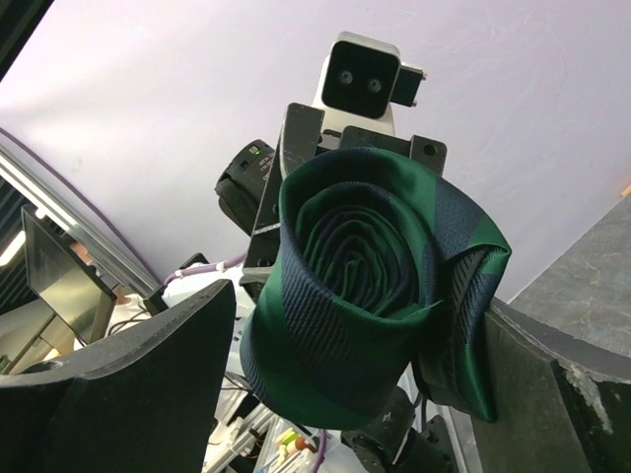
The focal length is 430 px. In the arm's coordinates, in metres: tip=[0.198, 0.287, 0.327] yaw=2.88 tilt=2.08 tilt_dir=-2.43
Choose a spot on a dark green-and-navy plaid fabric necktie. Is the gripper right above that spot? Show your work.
Dark green-and-navy plaid fabric necktie: at (377, 295)
Where the gripper would land: (340, 285)
Error right in the image ≈ 0.008 m
Error up in the image ≈ -0.010 m
Image right, in the arm's axes = (cos(yaw), sin(yaw)) = (cos(2.88), sin(2.88)) = (-0.966, 0.259)
Image up, in the arm's axes = (-sin(yaw), cos(yaw)) = (-0.259, -0.966)
Move = error right · image right + error up · image up = 0.008 · (-0.966, 0.259) + (-0.010) · (-0.259, -0.966) = (-0.005, 0.012) m
Target = tip + move = (0.198, 0.287) + (-0.005, 0.012) = (0.193, 0.299) m
Length of the move = √((-0.005)² + 0.012²) = 0.013 m
Lined up (within 0.02 m)? 0.013 < 0.02, so yes
